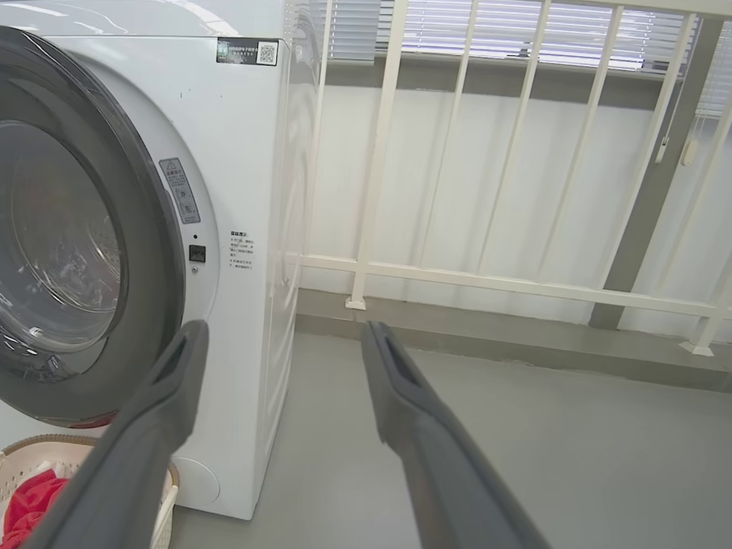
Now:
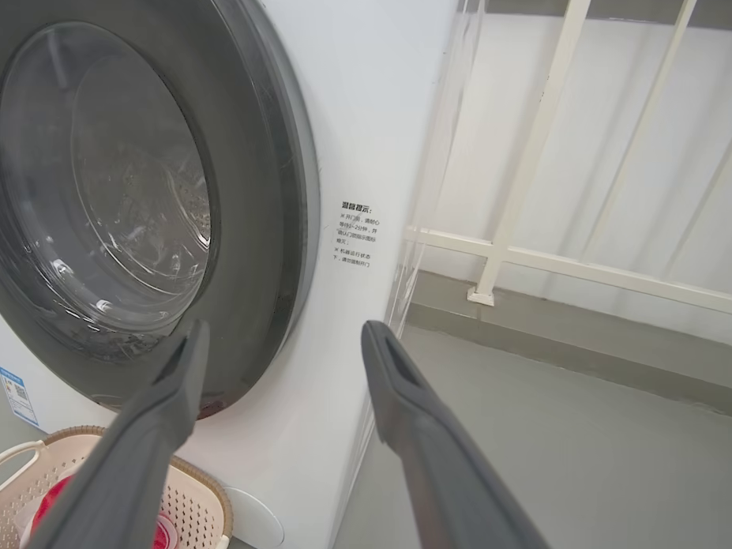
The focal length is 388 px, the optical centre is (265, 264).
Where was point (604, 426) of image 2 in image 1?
[453, 386]
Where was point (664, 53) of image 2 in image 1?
[451, 112]
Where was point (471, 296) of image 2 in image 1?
[347, 304]
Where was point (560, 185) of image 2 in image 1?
[399, 211]
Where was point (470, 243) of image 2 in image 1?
[340, 262]
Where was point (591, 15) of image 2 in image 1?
[400, 86]
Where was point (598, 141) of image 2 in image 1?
[419, 178]
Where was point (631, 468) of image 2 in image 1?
[471, 411]
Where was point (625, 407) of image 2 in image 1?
[467, 372]
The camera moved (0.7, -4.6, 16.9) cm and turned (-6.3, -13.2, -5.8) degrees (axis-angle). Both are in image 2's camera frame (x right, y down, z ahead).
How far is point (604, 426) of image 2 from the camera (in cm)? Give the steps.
In image 1: (453, 386)
Lens distortion: too large to triangulate
Depth by eye ~ 74.4 cm
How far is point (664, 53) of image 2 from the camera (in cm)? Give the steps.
In image 1: (451, 112)
Lens distortion: too large to triangulate
Depth by eye ~ 72.6 cm
